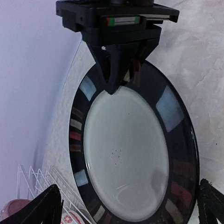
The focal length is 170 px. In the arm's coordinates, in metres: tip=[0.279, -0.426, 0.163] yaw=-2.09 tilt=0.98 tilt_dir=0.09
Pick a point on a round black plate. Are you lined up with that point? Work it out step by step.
Round black plate: pixel (126, 158)
Spot straight below the gripper: (165, 183)
Gap right in the image ~ -0.056 m
Gap up in the image ~ 0.023 m
Image right, in the arm's axes = (cos(yaw), sin(yaw)) = (cos(-2.09), sin(-2.09)) = (-0.496, -0.868)
Image up, in the arm's axes = (-sin(yaw), cos(yaw)) = (0.868, -0.496)
Move = gap right * image right + gap up * image up = -0.056 * (-0.496, -0.868) + 0.023 * (0.868, -0.496) = (0.048, 0.037) m
Target = tip + move = (0.279, -0.426) + (0.048, 0.037) = (0.327, -0.389) m
Length of the move = sqrt(0.048**2 + 0.037**2) = 0.061 m
Lined up (within 0.02 m)? 0.061 >= 0.02, so no
